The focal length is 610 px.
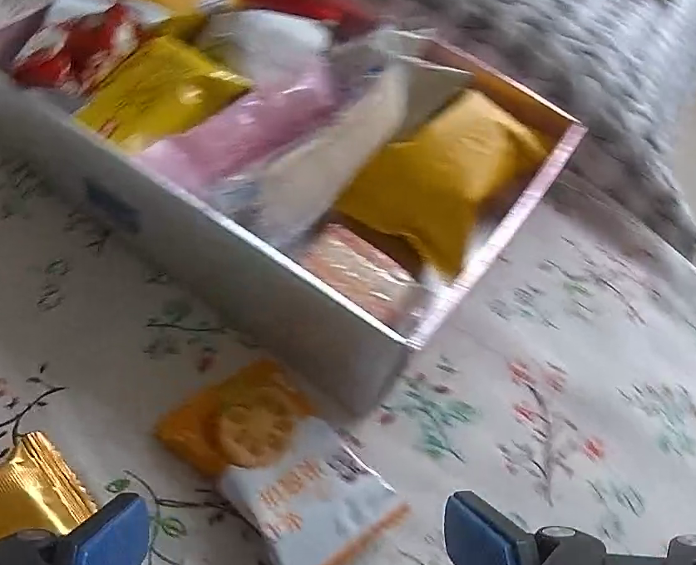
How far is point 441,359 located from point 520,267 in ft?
0.249

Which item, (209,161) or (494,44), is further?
(494,44)

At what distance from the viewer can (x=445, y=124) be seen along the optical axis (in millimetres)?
259

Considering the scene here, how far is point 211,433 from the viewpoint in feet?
0.601

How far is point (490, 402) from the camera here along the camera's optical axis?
0.233m

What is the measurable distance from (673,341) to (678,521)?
0.103 meters

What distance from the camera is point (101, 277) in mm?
225

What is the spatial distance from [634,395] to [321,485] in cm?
16.1

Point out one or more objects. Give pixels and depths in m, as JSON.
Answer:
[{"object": "orange-and-white cracker packet", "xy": [289, 473], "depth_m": 0.178}]

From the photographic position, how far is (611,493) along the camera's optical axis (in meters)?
0.221

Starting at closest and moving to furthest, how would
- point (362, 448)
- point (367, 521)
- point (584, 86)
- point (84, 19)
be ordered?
point (367, 521) → point (362, 448) → point (84, 19) → point (584, 86)

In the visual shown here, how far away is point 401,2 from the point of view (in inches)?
13.49

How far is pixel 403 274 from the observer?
0.742ft

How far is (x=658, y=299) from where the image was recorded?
0.307 m

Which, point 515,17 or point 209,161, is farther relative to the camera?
point 515,17

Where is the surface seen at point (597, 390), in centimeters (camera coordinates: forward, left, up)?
(25.3, -11.0, -4.4)

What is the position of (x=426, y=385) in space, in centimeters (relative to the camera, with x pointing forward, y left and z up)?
(22.9, -3.0, -3.8)

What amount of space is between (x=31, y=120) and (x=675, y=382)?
31.4 centimetres
